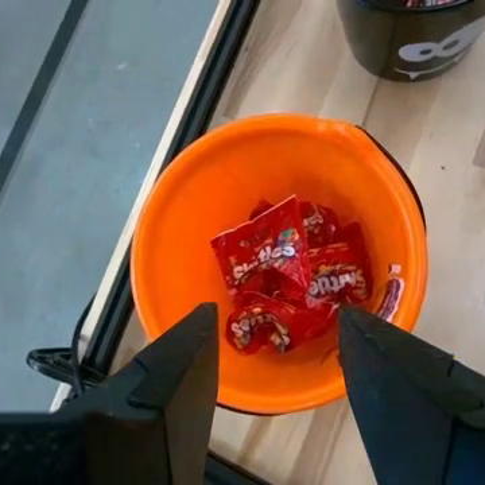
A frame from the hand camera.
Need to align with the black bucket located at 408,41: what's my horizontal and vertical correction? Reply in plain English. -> 0.106 meters right and 0.087 meters up in the gripper's own frame.
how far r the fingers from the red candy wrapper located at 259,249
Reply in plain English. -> 0.201 meters.
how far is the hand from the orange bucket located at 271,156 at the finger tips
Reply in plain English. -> 0.190 meters in a straight line.
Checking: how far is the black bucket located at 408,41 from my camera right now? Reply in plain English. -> Estimated at 0.302 meters.
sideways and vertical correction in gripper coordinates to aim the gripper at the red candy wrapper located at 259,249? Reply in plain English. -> To center the red candy wrapper located at 259,249 on the tool axis, the gripper moves 0.002 meters right and 0.052 meters down.
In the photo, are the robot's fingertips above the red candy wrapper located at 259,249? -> No.
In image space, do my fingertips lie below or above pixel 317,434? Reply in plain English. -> In the picture, the fingertips are above pixel 317,434.
